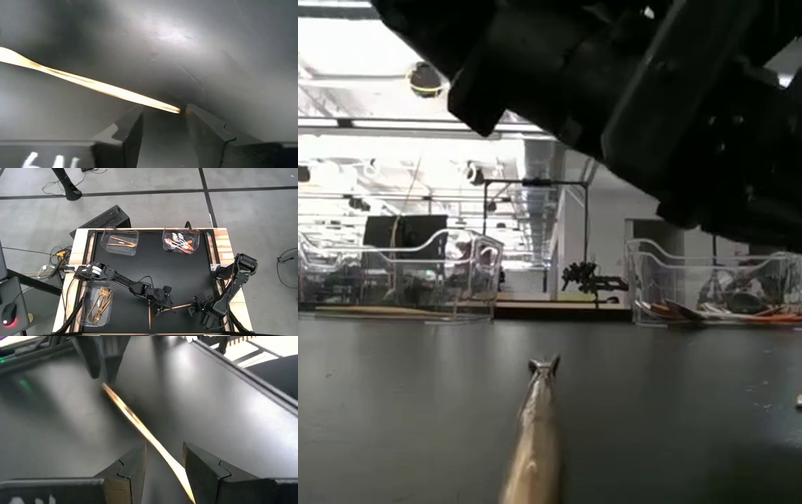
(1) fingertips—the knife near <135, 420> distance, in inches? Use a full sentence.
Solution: The Euclidean distance from the gripper fingertips to the knife near <135, 420> is 2.9 inches.
